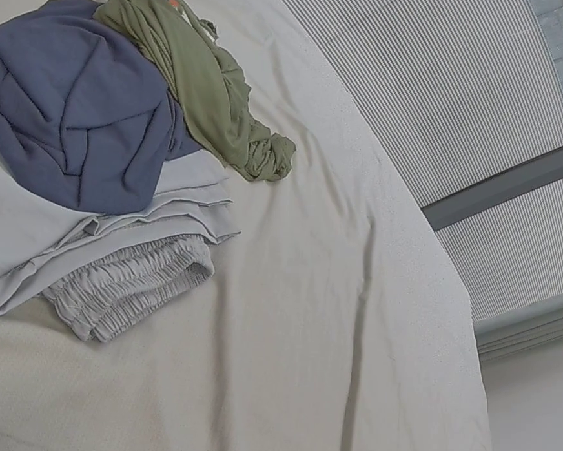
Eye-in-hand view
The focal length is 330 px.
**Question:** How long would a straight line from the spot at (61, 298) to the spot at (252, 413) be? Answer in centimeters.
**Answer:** ~18.1 cm

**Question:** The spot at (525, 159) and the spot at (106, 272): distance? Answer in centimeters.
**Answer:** Estimated: 178.8 cm.

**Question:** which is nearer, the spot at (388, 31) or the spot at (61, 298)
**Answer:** It looks like the spot at (61, 298) is nearer.

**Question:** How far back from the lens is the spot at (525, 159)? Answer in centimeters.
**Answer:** Its depth is about 140.4 cm.

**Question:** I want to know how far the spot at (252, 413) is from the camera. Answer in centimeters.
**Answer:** Roughly 26.5 cm from the viewpoint.

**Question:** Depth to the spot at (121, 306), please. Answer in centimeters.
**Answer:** Maybe 21.6 cm.

